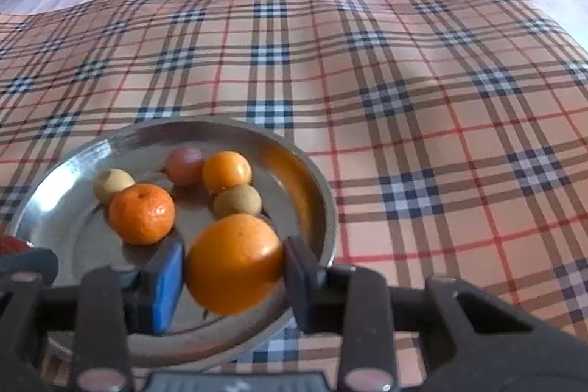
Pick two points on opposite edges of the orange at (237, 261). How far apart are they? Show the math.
Physical size ≈ 3.1 cm
Edge pixels: (190, 293), (276, 236)
Apparent size = sqrt((276 - 190)^2 + (293 - 236)^2) = 103 px
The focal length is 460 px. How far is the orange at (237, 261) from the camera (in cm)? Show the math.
Distance from the camera = focal length * physical size / apparent size = 460 * 3.1 / 103 = 13.8 cm
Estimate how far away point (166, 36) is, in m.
0.516
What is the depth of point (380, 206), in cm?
29.9
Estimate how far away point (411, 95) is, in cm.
36.3
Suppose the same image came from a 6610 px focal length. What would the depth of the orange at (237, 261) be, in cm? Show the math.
Distance from the camera = focal length * physical size / apparent size = 6610 * 3.1 / 103 = 198.9 cm
